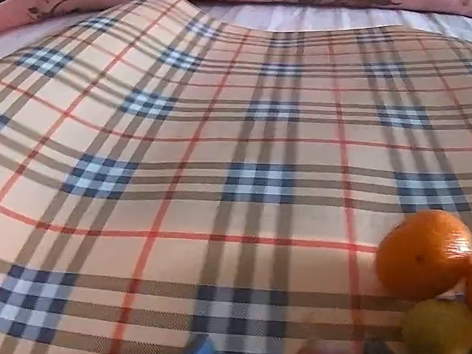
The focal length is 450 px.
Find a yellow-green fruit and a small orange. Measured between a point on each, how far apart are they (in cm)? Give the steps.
Yellow-green fruit: pixel (441, 331), depth ~ 15.2 cm
Small orange: pixel (425, 256), depth ~ 16.7 cm
Offset in the image plane ~ 2.7 cm
Depth offset = 16.7 - 15.2 = 1.5 cm
Total distance = sqrt(offset in the image plane**2 + depth offset**2) = sqrt(2.7**2 + 1.5**2) = 3.1 cm
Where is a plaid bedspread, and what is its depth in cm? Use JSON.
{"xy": [160, 173], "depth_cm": 25.9}
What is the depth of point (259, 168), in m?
0.264
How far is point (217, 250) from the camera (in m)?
0.210
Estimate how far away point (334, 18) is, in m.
0.594
